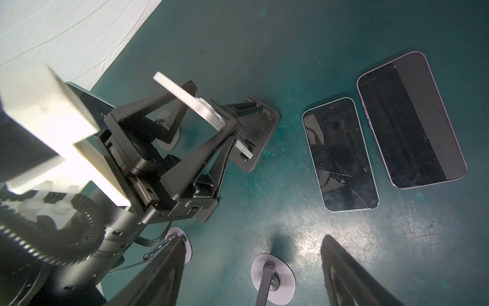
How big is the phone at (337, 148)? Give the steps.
Physical size: about 14.8 cm
Edge pixels: (326, 103), (353, 209)
Apparent size = sqrt((353 - 326)^2 + (209 - 103)^2) = 109 px
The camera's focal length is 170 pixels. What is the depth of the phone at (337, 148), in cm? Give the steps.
Distance from the camera = focal length * physical size / apparent size = 170 * 14.8 / 109 = 23.1 cm
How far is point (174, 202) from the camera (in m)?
0.144
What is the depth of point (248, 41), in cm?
29.7
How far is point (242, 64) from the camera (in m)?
0.306
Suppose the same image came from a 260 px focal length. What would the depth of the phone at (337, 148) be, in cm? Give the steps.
Distance from the camera = focal length * physical size / apparent size = 260 * 14.8 / 109 = 35.3 cm
